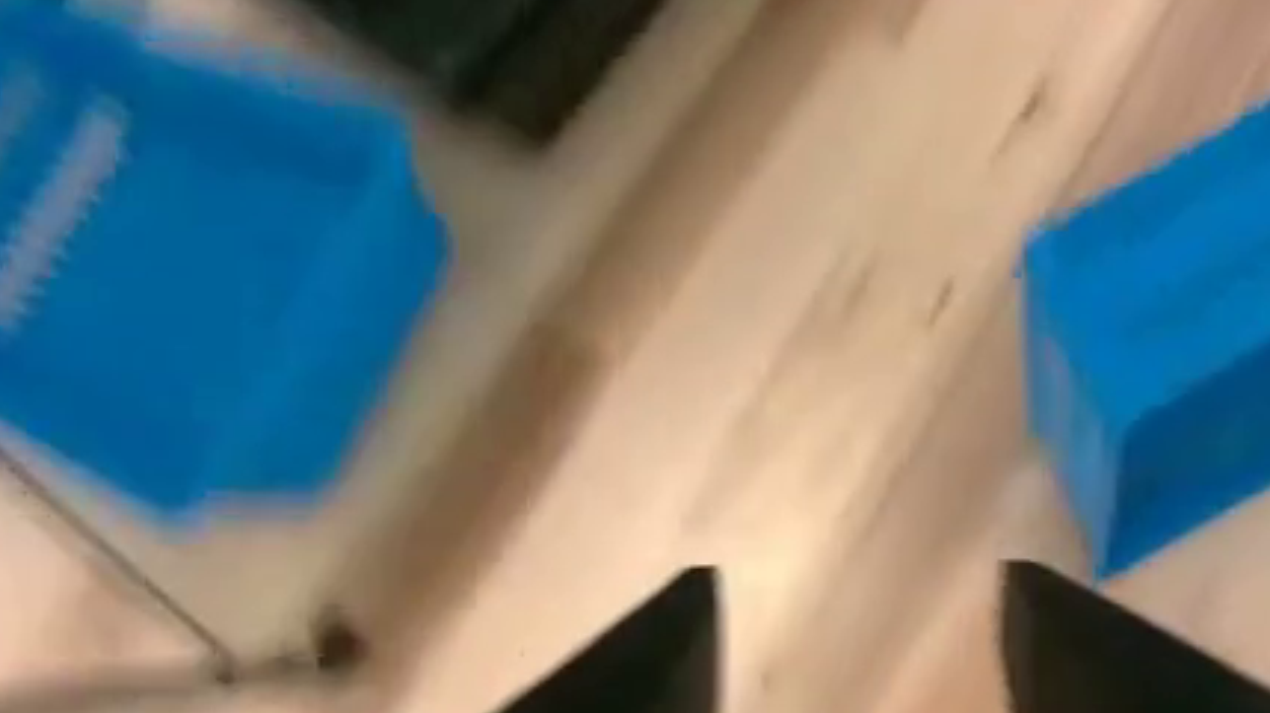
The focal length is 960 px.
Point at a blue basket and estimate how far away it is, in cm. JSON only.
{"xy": [131, 264], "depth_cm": 29.3}
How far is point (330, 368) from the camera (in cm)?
27.1
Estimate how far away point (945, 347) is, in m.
0.31
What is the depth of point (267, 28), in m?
0.35
